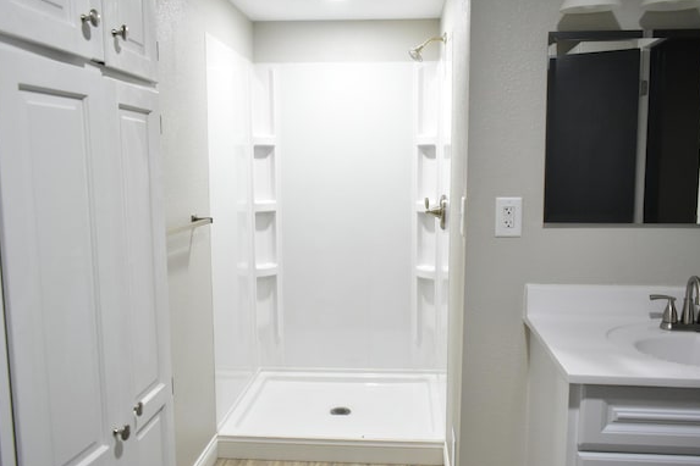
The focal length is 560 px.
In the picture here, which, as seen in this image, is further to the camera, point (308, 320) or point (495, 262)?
point (308, 320)

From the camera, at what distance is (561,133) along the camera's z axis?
1.73 metres

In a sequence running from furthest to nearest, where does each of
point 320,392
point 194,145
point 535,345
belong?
point 320,392 → point 194,145 → point 535,345

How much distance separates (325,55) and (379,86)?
37 cm

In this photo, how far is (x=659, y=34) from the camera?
65.4 inches

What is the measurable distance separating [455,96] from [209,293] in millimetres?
1400

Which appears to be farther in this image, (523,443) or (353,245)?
(353,245)

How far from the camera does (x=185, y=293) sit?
2.29m

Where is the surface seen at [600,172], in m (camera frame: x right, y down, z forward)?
(0.79, -0.19, 1.73)

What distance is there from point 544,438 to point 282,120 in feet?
7.96

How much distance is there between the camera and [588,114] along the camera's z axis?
5.61 ft

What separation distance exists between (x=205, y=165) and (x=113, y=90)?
1259 mm

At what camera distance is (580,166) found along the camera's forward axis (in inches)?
68.2

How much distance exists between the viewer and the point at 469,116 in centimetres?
174

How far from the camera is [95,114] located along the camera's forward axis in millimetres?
1175

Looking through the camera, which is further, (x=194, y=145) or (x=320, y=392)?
(x=320, y=392)

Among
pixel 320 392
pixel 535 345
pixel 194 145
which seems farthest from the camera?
pixel 320 392

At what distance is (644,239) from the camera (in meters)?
1.75

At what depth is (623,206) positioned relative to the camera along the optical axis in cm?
174

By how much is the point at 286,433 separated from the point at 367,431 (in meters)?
0.40

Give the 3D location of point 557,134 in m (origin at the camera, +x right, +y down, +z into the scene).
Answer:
(0.65, -0.31, 1.73)

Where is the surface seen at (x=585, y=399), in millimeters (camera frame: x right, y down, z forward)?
(572, 404, 1339)

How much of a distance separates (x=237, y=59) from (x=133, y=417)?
216cm
